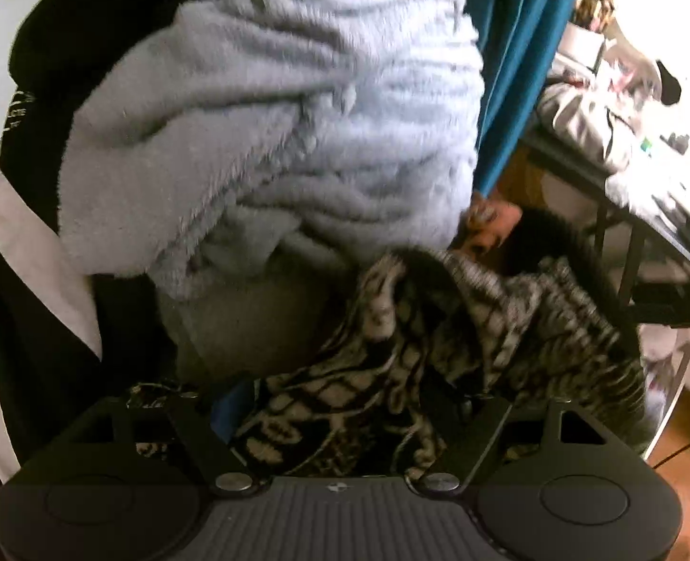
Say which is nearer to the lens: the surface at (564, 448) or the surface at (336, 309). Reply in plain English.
Closer: the surface at (564, 448)

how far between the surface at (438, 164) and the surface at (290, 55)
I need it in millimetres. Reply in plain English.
The distance is about 117 mm.

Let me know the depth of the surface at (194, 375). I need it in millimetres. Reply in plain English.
204 mm from the camera.

